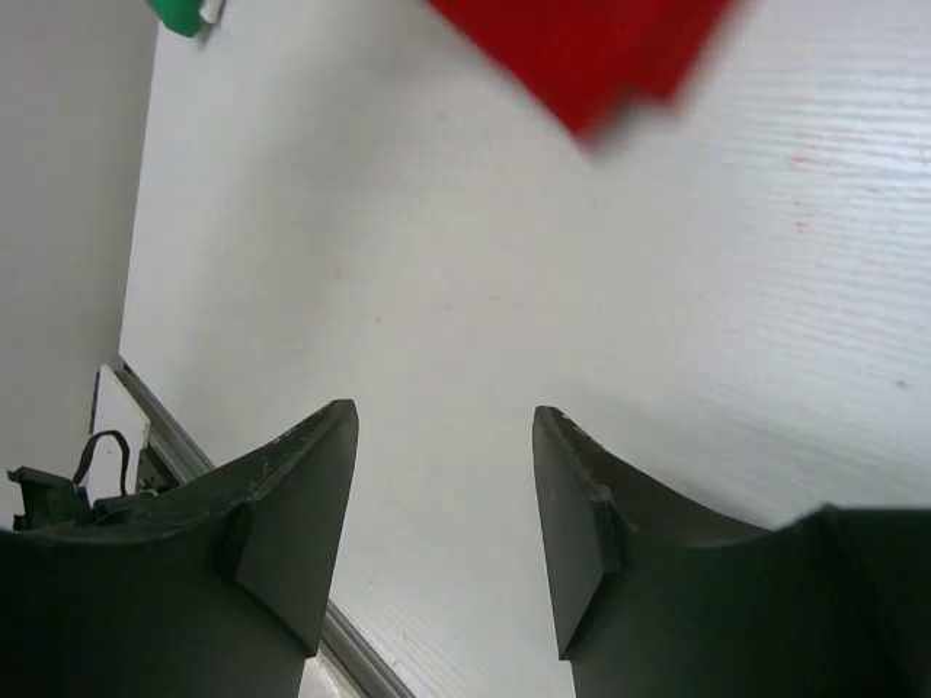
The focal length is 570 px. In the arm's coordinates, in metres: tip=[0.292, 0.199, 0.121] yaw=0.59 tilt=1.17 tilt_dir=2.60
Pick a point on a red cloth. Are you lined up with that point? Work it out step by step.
Red cloth: at (584, 54)
Where the gripper would land if lowered straight down: (640, 420)
Error right in the picture ≈ -0.018 m
Error up in the picture ≈ 0.156 m
Picture right, in the arm's axes = (cos(yaw), sin(yaw)) = (cos(0.59), sin(0.59)) = (0.831, 0.556)
Picture up, in the arm's axes = (-sin(yaw), cos(yaw)) = (-0.556, 0.831)
Move = error right × picture right + error up × picture up = -0.018 × (0.831, 0.556) + 0.156 × (-0.556, 0.831) = (-0.102, 0.120) m
Goal = tip + move = (0.292, 0.199) + (-0.102, 0.120) = (0.190, 0.319) m
Length of the move = √((-0.102)² + 0.120²) = 0.157 m
Lined up (within 0.02 m)? 0.157 ≥ 0.02, so no
